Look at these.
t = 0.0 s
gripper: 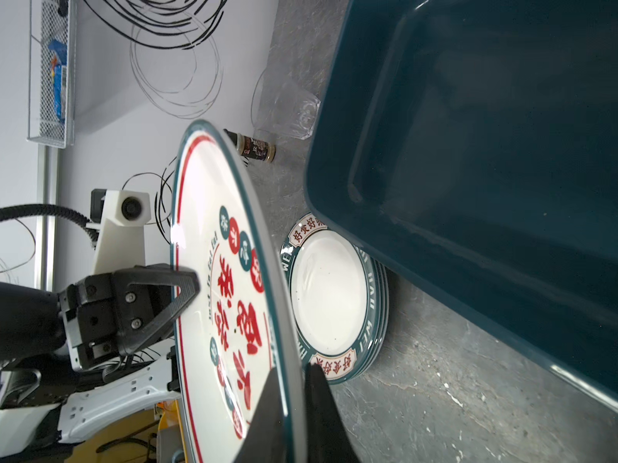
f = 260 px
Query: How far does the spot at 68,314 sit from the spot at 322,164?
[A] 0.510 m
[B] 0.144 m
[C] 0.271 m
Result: [C]
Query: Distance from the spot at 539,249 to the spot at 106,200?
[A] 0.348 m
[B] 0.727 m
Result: [A]
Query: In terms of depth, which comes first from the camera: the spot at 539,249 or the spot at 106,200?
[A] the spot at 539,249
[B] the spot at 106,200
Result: [A]
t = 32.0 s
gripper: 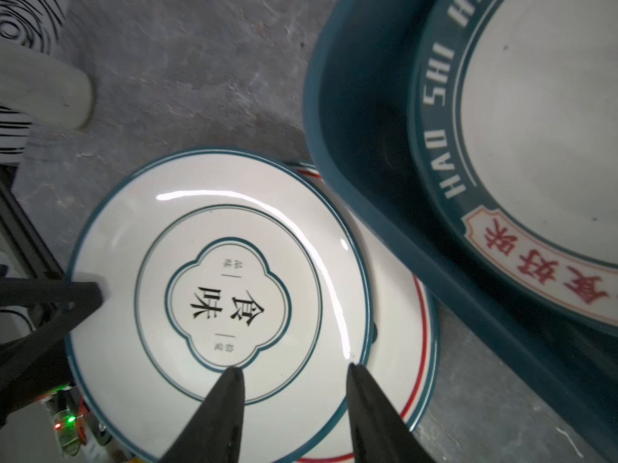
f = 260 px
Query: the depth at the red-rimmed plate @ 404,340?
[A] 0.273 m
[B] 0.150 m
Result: [B]
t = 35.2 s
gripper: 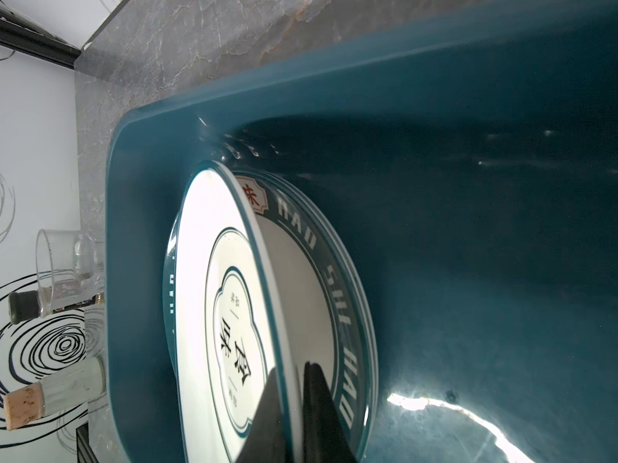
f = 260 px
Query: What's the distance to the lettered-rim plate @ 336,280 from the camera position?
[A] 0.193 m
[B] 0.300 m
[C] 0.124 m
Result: [C]
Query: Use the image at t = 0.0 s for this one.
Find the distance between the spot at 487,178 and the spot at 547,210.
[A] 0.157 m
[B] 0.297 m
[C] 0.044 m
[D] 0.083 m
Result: [C]
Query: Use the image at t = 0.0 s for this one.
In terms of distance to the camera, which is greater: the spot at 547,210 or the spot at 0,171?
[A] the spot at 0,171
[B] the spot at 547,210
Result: [A]
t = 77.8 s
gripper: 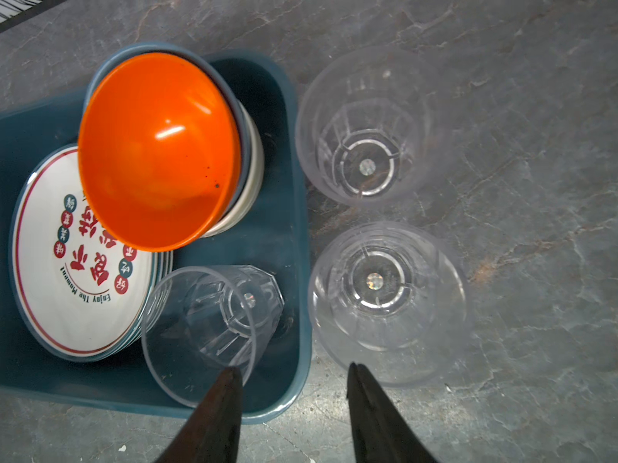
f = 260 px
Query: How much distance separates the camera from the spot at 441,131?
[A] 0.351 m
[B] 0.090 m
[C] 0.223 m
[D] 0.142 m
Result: [C]
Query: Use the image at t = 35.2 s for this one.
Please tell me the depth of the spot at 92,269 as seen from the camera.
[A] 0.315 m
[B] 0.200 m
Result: [A]
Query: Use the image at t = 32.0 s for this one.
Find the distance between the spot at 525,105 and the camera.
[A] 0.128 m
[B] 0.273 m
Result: [A]
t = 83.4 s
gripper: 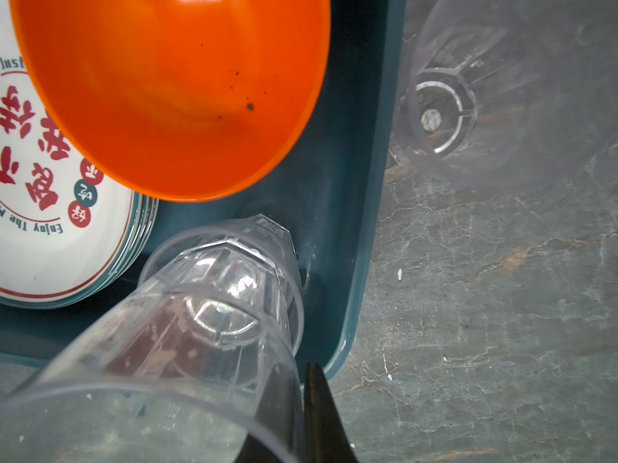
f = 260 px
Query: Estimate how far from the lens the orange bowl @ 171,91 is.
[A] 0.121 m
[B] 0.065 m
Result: [A]
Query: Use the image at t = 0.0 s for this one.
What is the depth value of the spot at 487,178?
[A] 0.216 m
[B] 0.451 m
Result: [A]
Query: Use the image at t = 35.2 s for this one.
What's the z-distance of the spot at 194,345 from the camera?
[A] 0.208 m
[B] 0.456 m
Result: [A]
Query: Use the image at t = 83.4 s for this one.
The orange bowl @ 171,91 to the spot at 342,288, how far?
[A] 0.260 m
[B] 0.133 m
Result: [B]
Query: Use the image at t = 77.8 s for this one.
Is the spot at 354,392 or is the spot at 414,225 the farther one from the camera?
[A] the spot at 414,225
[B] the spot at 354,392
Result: [A]
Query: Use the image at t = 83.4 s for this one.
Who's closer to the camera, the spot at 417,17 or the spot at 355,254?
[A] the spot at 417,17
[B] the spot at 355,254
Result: [B]
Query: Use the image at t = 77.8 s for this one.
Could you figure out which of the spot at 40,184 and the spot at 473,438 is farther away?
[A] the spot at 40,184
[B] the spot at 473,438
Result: [A]
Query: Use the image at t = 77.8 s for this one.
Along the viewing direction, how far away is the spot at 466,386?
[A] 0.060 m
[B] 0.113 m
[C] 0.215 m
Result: [C]
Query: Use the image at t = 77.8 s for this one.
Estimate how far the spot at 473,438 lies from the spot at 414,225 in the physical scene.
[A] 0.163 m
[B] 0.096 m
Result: [A]
